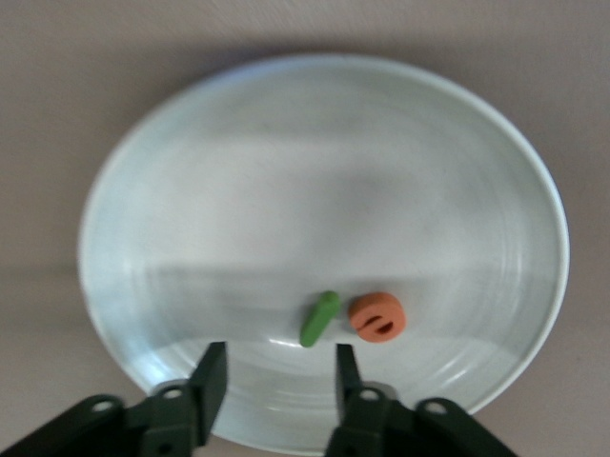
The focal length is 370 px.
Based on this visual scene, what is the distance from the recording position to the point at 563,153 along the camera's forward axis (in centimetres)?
14.8

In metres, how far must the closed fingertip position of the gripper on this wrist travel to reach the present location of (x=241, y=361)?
0.04

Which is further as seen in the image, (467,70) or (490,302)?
(490,302)

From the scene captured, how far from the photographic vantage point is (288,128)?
14.1cm

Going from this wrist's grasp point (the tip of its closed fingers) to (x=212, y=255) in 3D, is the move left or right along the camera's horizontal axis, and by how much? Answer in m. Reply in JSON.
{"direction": "left", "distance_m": 0.033}

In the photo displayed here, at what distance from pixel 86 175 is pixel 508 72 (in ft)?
0.58

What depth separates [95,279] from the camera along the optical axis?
0.15 m

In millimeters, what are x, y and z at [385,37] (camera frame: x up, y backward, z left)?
(69, -132, -28)

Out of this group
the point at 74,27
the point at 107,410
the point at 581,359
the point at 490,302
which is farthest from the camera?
the point at 581,359

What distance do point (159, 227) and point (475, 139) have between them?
0.13 m

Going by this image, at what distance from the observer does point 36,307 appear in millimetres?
193

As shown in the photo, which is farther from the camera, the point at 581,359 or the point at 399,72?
the point at 581,359

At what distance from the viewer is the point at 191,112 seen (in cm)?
12.5

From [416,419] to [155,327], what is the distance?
12.9 cm

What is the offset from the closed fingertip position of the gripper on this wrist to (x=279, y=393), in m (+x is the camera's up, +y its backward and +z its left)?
(-0.032, -0.041, 0.005)

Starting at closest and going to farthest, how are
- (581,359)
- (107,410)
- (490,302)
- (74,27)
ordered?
1. (107,410)
2. (74,27)
3. (490,302)
4. (581,359)

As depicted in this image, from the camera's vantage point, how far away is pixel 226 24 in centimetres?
13.1

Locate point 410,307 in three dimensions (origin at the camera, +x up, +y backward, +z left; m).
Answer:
(-0.038, -0.179, -0.050)

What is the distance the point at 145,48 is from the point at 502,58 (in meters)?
0.13

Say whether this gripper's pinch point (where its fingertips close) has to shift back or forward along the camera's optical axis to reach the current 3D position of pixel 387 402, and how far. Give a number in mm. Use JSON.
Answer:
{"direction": "back", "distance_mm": 51}

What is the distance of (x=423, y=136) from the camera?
0.14 m

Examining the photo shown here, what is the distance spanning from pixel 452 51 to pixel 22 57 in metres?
0.16

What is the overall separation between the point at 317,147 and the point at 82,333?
0.543 feet

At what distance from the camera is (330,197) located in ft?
0.51

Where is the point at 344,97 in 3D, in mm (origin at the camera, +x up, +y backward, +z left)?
(47, -130, -13)

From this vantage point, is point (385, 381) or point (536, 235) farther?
point (385, 381)

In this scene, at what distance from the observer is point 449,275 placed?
0.559ft
